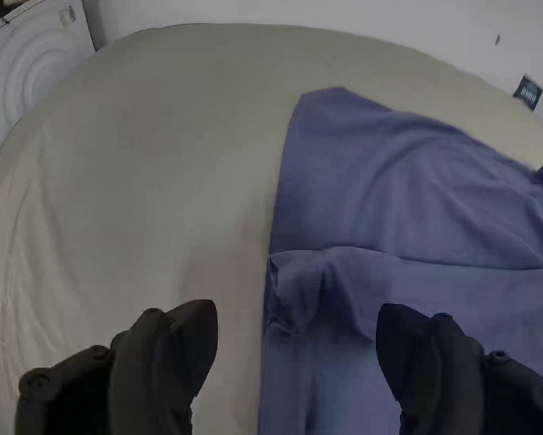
Q1. How long would a straight line from pixel [230, 161] to pixel [277, 54] be? Measure in centimetres.
A1. The distance is about 31.8 cm.

Q2. Seen from the camera, which is farther off, pixel [363, 46] or pixel [378, 136]?
A2. Pixel [363, 46].

Q3. What distance is pixel [277, 54] from the camera at? Measure in centimetres.
A3. Approximately 38.2 cm.

Q4. For this image, is the camera closer to pixel [230, 161] or not, when compared with pixel [227, 76]? Return a boolean.
A4. true

Q5. closest to cam between pixel [105, 201] and pixel [385, 47]?
A5. Pixel [105, 201] is nearer the lens.

